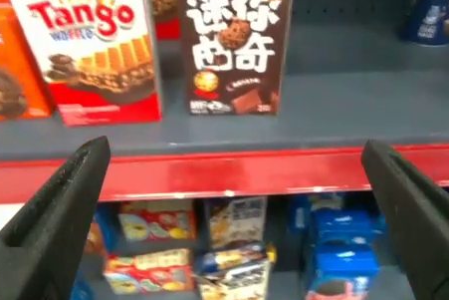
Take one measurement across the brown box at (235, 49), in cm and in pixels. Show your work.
Actual size: about 8.8 cm
Endpoints: (182, 49), (285, 49)
Apparent size = 285 - 182 = 103 px
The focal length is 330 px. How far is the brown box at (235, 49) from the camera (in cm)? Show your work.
Depth = focal length * actual size / apparent size = 330 * 8.8 / 103 = 28.2 cm
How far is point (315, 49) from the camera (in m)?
0.43
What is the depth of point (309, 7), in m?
0.48
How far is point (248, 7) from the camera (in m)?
0.26
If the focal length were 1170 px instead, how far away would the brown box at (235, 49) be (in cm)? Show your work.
Depth = focal length * actual size / apparent size = 1170 * 8.8 / 103 = 100.0 cm
